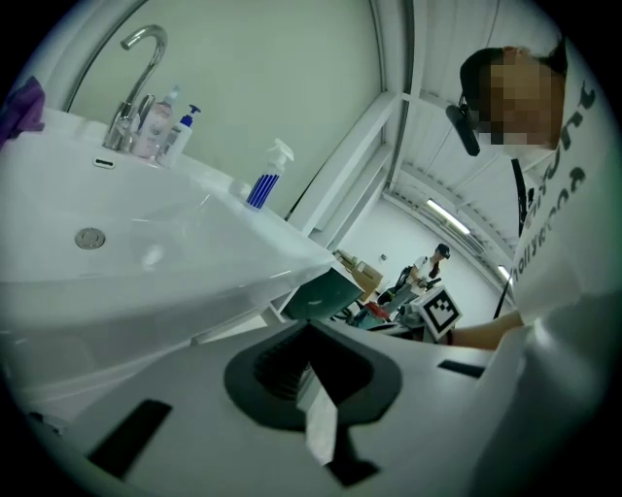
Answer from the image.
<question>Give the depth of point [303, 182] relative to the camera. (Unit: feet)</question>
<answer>Approx. 4.1ft</answer>
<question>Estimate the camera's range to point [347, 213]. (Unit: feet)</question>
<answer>Approx. 7.2ft</answer>
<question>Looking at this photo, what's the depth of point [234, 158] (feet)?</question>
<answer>Approx. 2.1ft</answer>
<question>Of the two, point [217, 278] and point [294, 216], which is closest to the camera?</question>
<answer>Point [217, 278]</answer>
